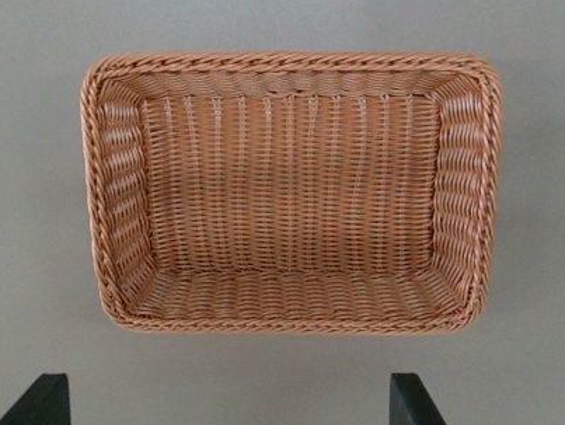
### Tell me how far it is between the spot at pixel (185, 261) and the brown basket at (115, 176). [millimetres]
around 114 millimetres

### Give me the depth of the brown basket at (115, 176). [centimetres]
around 46.7 centimetres

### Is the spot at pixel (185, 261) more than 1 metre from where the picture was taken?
no

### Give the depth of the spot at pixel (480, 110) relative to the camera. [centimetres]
around 44.3 centimetres

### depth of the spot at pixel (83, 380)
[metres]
around 0.569 metres

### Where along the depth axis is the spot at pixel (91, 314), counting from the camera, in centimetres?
around 54.9 centimetres

